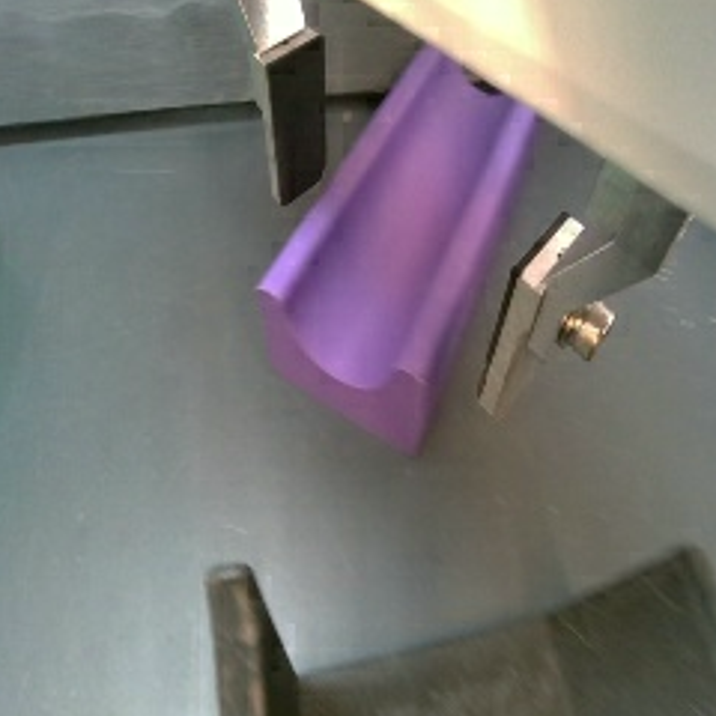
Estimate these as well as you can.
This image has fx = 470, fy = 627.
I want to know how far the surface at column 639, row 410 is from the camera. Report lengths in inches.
6.7 inches
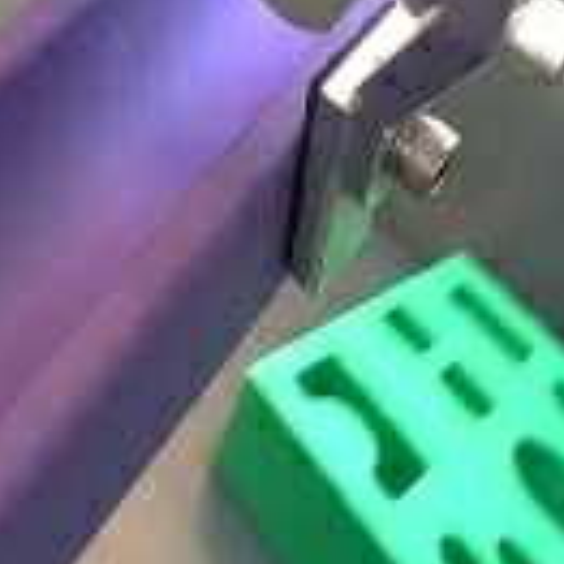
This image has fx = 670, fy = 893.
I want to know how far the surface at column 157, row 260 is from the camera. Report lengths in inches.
5.7 inches
